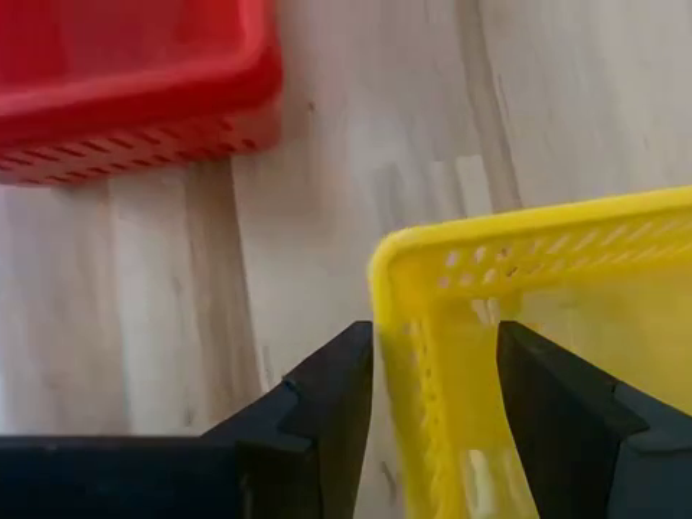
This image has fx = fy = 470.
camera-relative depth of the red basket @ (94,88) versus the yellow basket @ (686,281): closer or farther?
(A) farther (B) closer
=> (B)
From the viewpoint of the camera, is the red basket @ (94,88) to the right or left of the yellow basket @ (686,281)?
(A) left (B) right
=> (A)
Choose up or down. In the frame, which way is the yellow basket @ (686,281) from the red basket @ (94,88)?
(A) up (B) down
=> (B)
